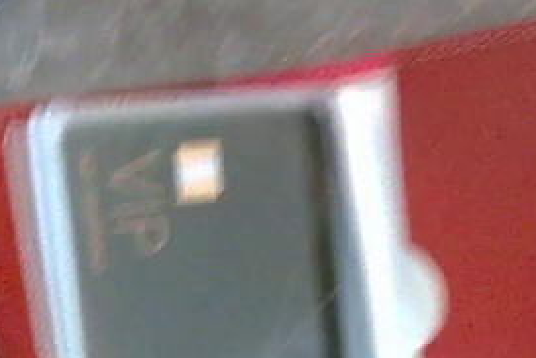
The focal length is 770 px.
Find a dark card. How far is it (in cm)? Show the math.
Position in the image: (199, 213)
Endpoints: (85, 325), (334, 304)
Apparent size = sqrt((334 - 85)^2 + (325 - 304)^2) = 250 px
Physical size ≈ 5.1 cm
Depth = focal length * physical size / apparent size = 770 * 5.1 / 250 = 15.7 cm
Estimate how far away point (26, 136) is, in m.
0.147
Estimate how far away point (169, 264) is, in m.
0.154
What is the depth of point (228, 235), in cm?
15.7
